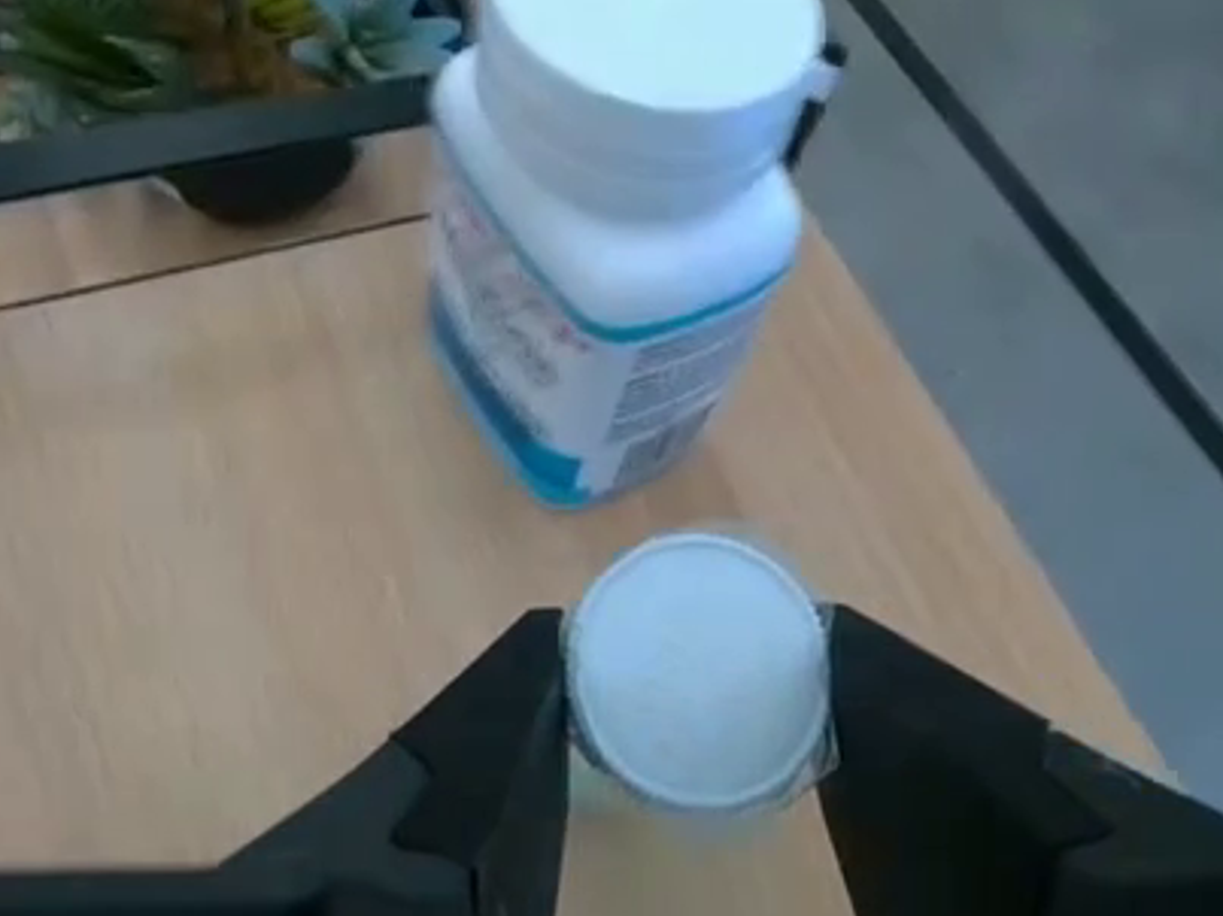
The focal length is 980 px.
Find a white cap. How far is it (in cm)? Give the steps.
Pixel: (693, 668)
Endpoints: (691, 531), (704, 810)
Span in pixels = √((704 - 691)² + (810 - 531)²) = 279 px
True span ≈ 2.7 cm
Distance from the camera = focal length × true span / span in pixels = 980 × 2.7 / 279 = 9.5 cm
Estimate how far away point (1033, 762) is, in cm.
6.9
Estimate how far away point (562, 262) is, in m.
0.120
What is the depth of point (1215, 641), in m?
1.378
